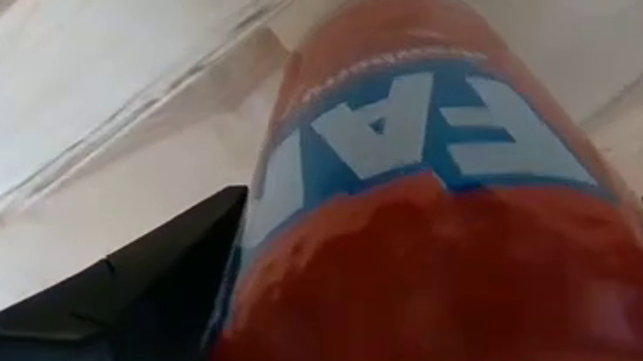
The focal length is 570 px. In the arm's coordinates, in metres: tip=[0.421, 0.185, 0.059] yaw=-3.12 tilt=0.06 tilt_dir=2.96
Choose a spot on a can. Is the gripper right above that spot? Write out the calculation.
Can: at (471, 290)
Where the gripper would land: (410, 101)
Error right in the image ≈ -0.006 m, after correcting for the viewing angle (in raw pixels, the point is right of the landing spot)
Error up in the image ≈ 0.021 m, after correcting for the viewing angle (in raw pixels, the point is below the landing spot)
Image right, in the arm's axes = (cos(yaw), sin(yaw)) = (cos(-3.12), sin(-3.12)) = (-1.000, -0.022)
Image up, in the arm's axes = (-sin(yaw), cos(yaw)) = (0.022, -1.000)
Move = error right × image right + error up × image up = -0.006 × (-1.000, -0.022) + 0.021 × (0.022, -1.000) = (0.006, -0.021) m
Target = tip + move = (0.421, 0.185) + (0.006, -0.021) = (0.427, 0.164) m
Length of the move = √(0.006² + (-0.021)²) = 0.022 m
Lined up (within 0.02 m)? 0.022 ≥ 0.02, so no
